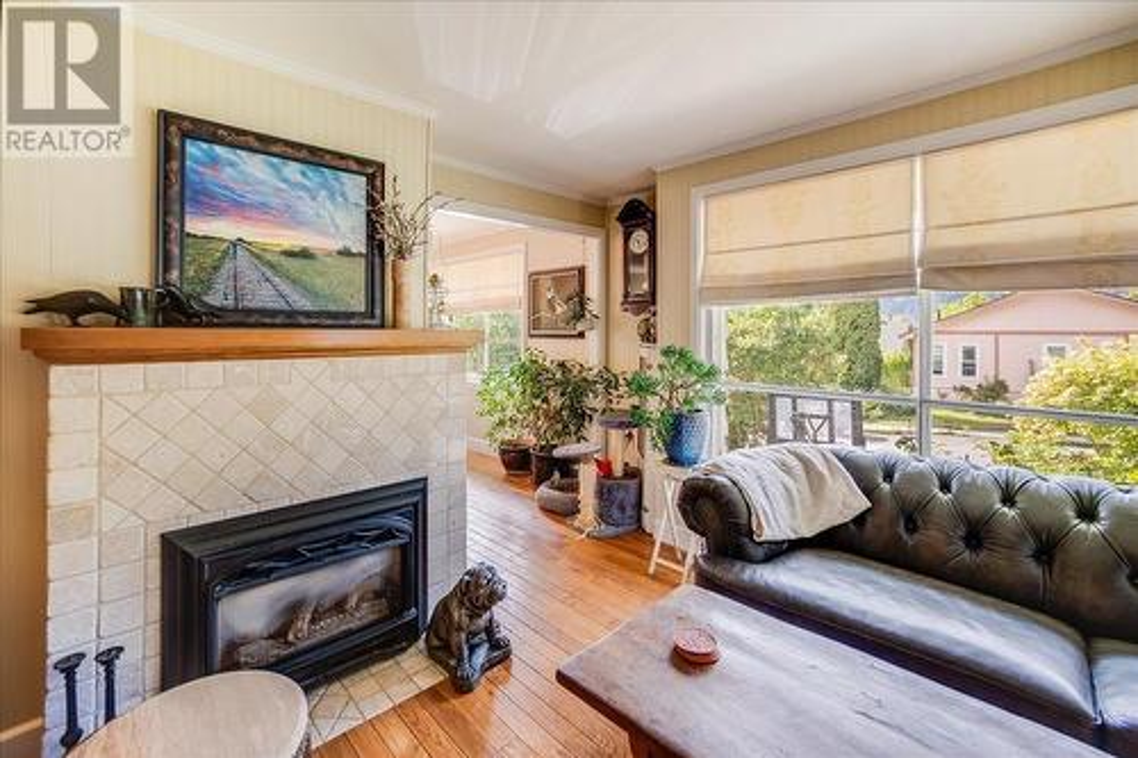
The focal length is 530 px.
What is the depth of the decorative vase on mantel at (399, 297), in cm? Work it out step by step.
Edge pixels: (398, 257), (400, 329)
Real size parallel to the image plane ≈ 33.3 cm
Apparent size = √((400 − 398)² + (329 − 257)²) = 72 px
Distance from the camera = focal length × real size / apparent size = 530 × 33.3 / 72 = 245.1 cm
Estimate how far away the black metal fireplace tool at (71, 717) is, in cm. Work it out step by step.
Edge pixels: (69, 653), (69, 751)
Real size parallel to the image plane ≈ 29.0 cm
Apparent size = 751 − 653 = 98 px
Distance from the camera = focal length × real size / apparent size = 530 × 29.0 / 98 = 156.8 cm
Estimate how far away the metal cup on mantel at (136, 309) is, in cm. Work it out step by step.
Edge pixels: (138, 286), (138, 327)
Real size parallel to the image plane ≈ 13.2 cm
Apparent size = 327 − 286 = 41 px
Distance from the camera = focal length × real size / apparent size = 530 × 13.2 / 41 = 170.6 cm
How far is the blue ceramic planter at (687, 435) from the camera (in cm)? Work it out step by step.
Edge pixels: (687, 410), (687, 468)
Real size parallel to the image plane ≈ 31.5 cm
Apparent size = 468 − 410 = 58 px
Distance from the camera = focal length × real size / apparent size = 530 × 31.5 / 58 = 287.8 cm
